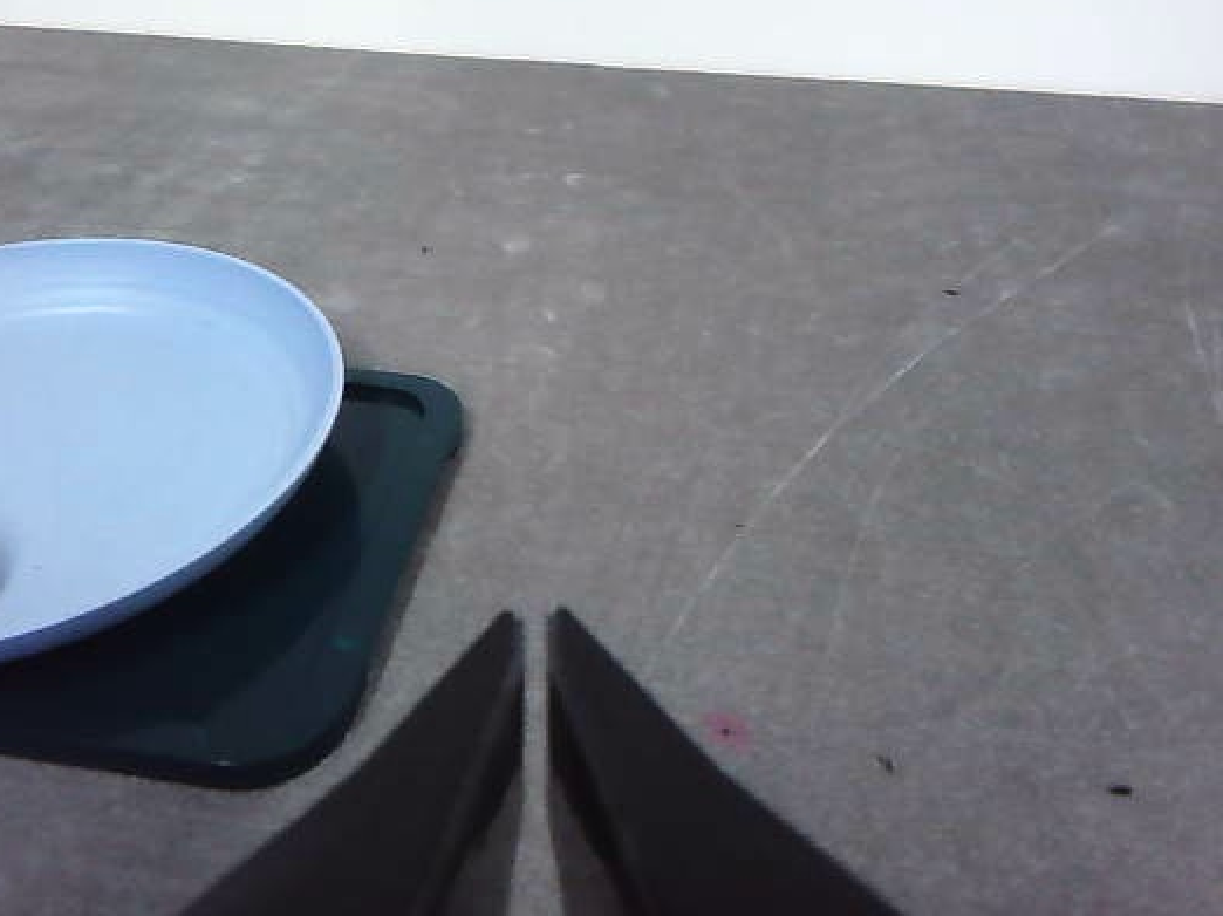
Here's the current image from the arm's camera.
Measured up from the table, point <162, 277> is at 2.9 cm.
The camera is 21.2 cm above the table.
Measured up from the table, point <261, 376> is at 1.8 cm.
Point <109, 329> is 1.7 cm above the table.
